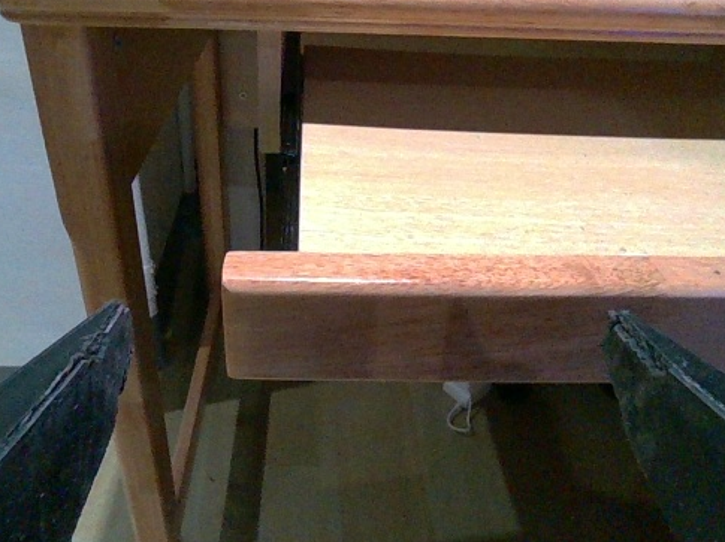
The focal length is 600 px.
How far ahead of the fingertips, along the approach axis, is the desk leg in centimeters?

That'd be 25.9 centimetres.

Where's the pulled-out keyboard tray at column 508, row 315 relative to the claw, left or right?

Right, that's it.

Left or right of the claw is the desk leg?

Pretty sure it's left.

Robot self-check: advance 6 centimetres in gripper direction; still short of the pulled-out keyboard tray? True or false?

true

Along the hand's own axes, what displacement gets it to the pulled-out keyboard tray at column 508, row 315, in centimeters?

Move the gripper 5.9 centimetres right, 6.7 centimetres down and 8.1 centimetres forward.

